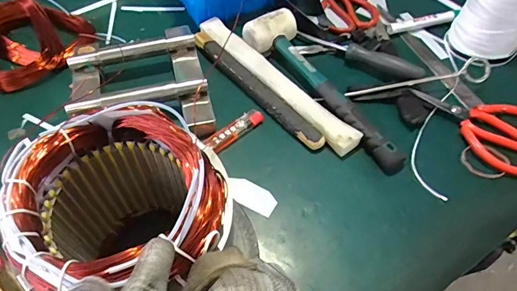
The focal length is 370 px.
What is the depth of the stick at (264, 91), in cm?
50.1
